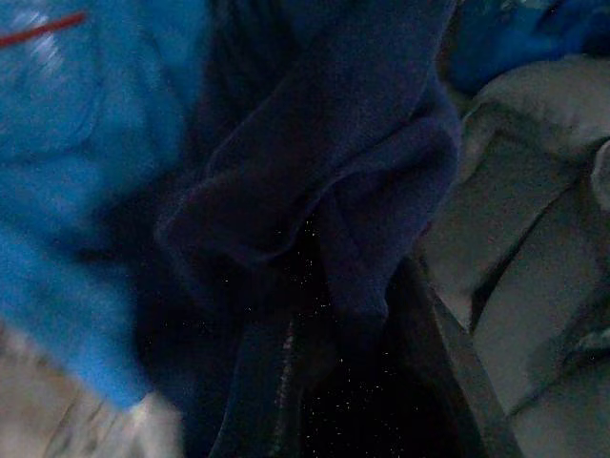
the camera and the point at column 398, row 78 more than 4 inches apart?
No

Of the point at column 542, row 197 and the point at column 318, row 198, which has the smaller depth?
The point at column 318, row 198

Depth of the point at column 431, row 168 from the viewer? [inches]
2.6 inches

Which is closer to where the photo was taken from, the point at column 309, row 197 or the point at column 527, row 239?
The point at column 309, row 197

